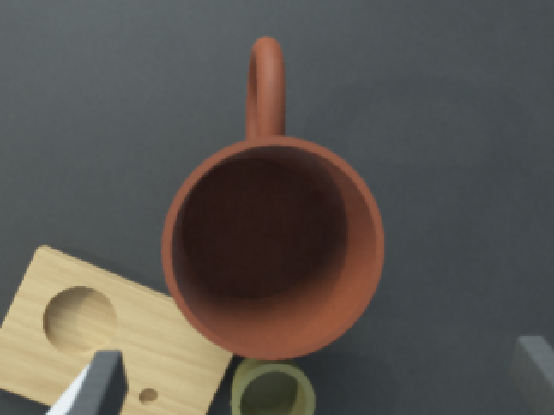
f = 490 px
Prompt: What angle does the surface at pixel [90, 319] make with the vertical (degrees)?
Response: 90

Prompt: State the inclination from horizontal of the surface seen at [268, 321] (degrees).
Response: 90

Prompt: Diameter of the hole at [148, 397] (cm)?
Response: 0.9

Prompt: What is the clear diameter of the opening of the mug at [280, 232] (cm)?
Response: 6.7

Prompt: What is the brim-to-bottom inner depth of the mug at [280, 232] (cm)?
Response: 7.5

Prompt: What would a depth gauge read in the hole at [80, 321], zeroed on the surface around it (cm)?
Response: 0.8

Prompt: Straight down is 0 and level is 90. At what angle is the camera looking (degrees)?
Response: 9

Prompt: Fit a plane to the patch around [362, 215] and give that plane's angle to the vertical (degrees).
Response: 1

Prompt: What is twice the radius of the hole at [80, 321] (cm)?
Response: 3.1

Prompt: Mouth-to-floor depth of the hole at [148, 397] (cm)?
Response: 0.5

